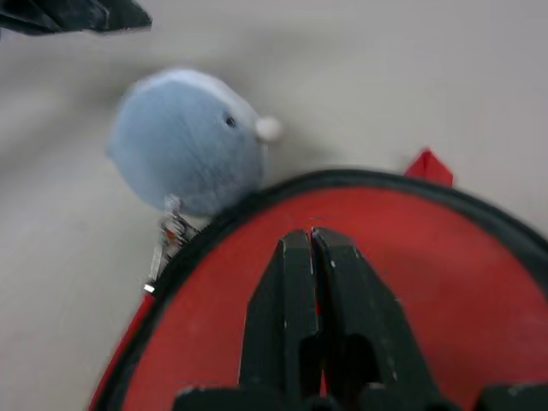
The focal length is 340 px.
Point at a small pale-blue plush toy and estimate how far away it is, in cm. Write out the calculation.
Location: (189, 140)
Opposite edges: (117, 117), (264, 172)
Span in pixels = √((264 - 117)² + (172 - 117)²) = 157 px
True span ≈ 7.3 cm
Depth = focal length × true span / span in pixels = 340 × 7.3 / 157 = 15.8 cm
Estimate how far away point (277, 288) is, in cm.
7.2
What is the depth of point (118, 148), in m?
0.16
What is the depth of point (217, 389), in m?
0.05
